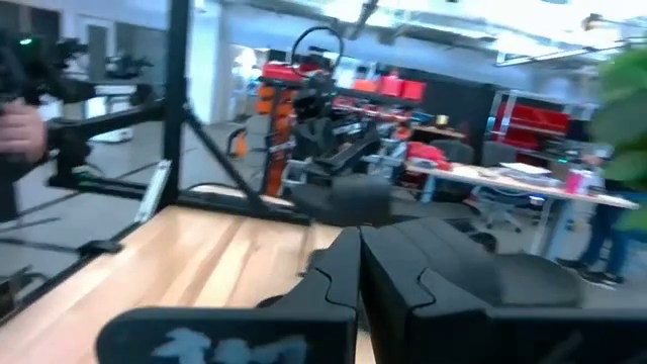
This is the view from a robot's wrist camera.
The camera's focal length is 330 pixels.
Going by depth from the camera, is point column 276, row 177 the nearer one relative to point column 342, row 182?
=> no
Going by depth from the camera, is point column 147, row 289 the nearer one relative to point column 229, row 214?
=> yes
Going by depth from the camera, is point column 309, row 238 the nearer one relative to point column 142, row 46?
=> yes
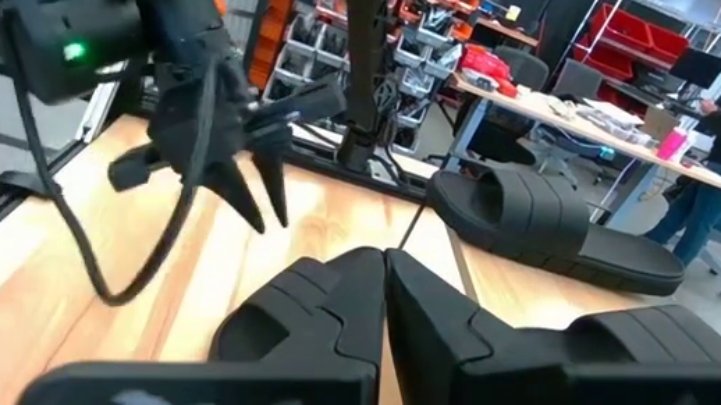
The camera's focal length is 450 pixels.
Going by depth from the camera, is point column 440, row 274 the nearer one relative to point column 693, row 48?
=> yes
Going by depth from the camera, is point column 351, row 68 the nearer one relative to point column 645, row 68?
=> yes
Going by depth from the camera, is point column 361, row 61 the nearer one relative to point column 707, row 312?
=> yes
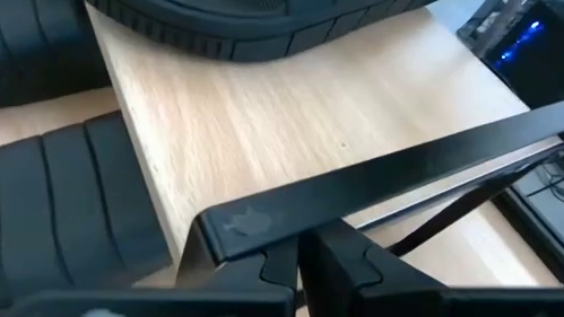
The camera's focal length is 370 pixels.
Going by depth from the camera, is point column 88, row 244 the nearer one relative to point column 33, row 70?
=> yes
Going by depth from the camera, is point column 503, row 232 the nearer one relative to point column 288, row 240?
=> no
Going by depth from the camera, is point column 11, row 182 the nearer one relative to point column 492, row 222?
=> yes
